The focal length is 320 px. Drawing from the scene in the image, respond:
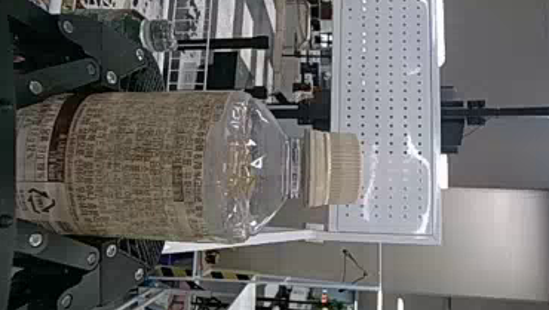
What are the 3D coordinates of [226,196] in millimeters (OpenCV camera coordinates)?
(-16, 14, 108)

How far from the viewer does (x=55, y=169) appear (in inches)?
4.27

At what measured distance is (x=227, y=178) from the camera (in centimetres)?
10.7

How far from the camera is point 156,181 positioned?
0.105 m

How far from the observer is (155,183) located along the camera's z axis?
0.105 meters

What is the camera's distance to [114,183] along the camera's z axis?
10.6 cm

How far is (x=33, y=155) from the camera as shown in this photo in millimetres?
108

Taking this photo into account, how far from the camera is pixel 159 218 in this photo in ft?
0.356

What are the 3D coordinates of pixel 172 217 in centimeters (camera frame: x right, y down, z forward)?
(-3.4, 2.1, 10.8)

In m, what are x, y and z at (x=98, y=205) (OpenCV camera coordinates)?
(-0.058, 0.017, 0.108)

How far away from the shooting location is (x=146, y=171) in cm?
10.5

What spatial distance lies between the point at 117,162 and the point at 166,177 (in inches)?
0.67

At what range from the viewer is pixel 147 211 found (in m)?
0.108
